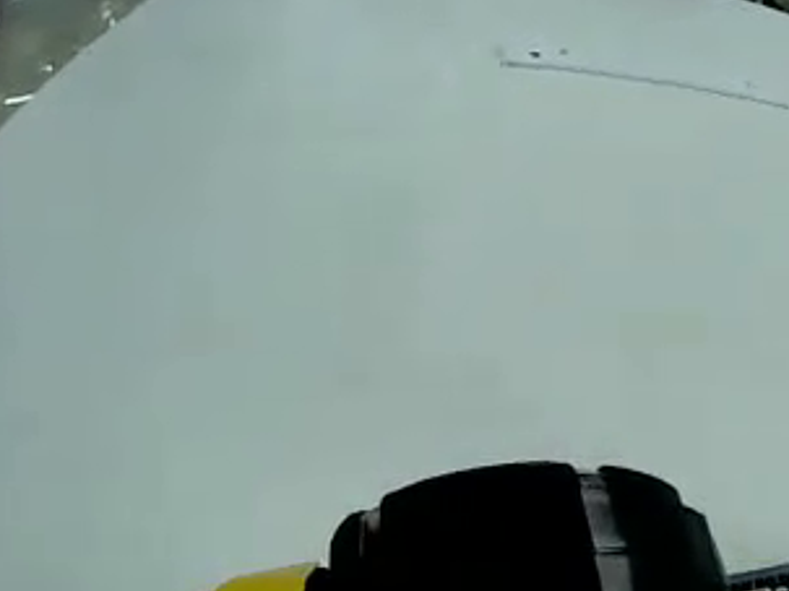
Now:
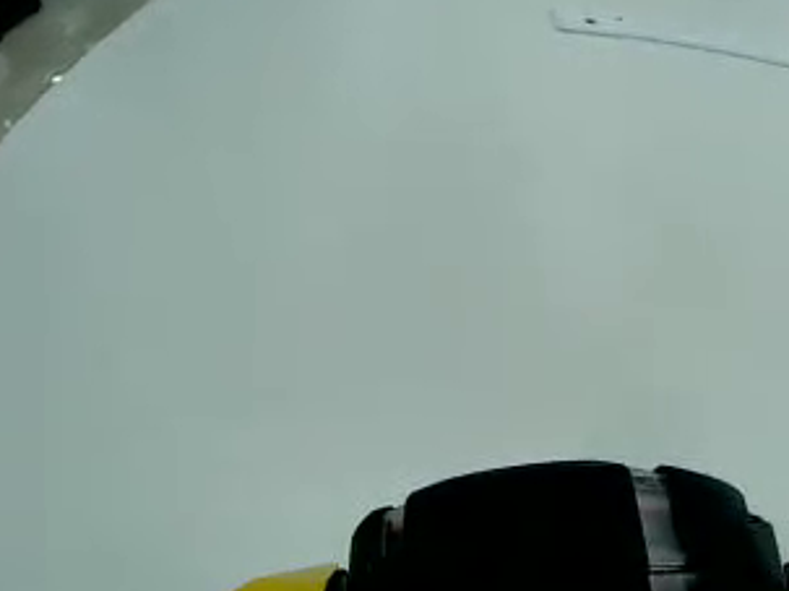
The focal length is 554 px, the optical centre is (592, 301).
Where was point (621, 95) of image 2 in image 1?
[563, 124]
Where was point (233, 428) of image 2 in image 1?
[202, 446]
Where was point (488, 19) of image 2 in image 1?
[436, 51]
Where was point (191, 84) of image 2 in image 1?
[151, 113]
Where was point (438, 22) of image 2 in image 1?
[388, 53]
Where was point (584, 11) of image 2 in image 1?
[530, 44]
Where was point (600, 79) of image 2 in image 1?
[543, 109]
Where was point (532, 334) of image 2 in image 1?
[480, 354]
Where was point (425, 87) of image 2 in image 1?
[376, 118]
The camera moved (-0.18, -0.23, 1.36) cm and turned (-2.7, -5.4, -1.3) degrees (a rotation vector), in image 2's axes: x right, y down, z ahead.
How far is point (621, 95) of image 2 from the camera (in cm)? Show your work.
Match in image 1: (563, 124)
Lens distortion: too large to triangulate
Estimated depth ≈ 34.5 cm
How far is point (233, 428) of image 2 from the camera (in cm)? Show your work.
Match in image 1: (202, 446)
Lens distortion: too large to triangulate
Estimated depth ≈ 15.1 cm
